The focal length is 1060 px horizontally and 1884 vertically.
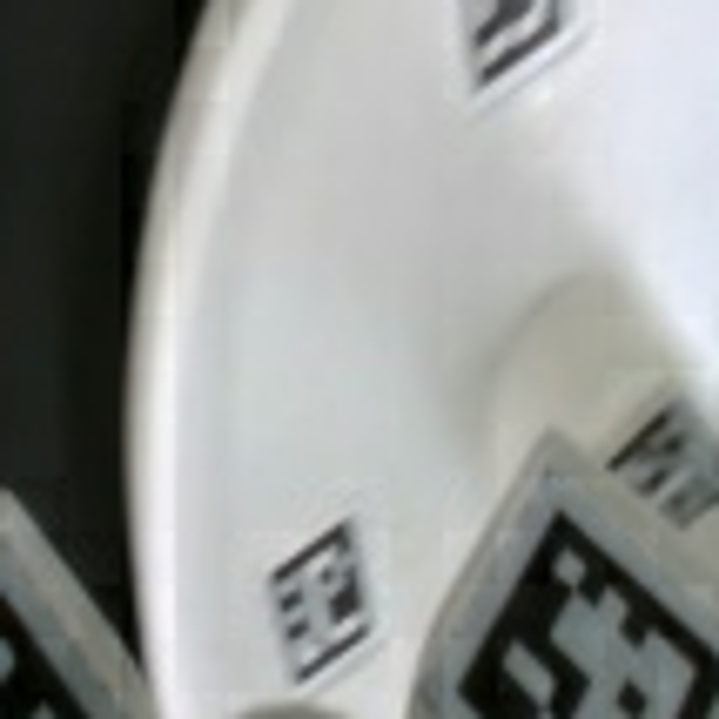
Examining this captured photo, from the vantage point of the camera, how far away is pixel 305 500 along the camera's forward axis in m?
0.234

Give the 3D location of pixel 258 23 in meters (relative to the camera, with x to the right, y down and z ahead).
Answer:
(-0.018, -0.035, 0.193)

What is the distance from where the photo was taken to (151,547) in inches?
8.45

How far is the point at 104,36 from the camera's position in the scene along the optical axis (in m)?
0.198

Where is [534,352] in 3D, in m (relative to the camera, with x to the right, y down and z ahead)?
(0.037, -0.001, 0.235)

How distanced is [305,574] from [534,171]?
7.0cm

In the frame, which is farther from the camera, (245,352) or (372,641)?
(372,641)

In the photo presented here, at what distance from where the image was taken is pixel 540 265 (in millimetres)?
236

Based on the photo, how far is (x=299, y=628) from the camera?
0.242 meters

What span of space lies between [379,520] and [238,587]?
33mm

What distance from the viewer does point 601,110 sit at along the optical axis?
9.06 inches

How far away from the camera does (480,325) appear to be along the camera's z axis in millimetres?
236

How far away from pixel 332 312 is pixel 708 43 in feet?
0.279

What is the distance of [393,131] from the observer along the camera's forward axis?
21.7 cm

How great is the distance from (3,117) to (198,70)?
38 millimetres

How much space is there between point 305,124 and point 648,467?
0.076 metres

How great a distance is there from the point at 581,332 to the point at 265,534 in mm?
72

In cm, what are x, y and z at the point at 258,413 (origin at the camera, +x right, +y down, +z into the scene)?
(-2.1, 0.6, 22.5)

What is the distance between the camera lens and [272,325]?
221mm

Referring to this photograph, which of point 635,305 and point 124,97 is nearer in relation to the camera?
point 124,97

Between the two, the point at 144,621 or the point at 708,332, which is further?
the point at 708,332
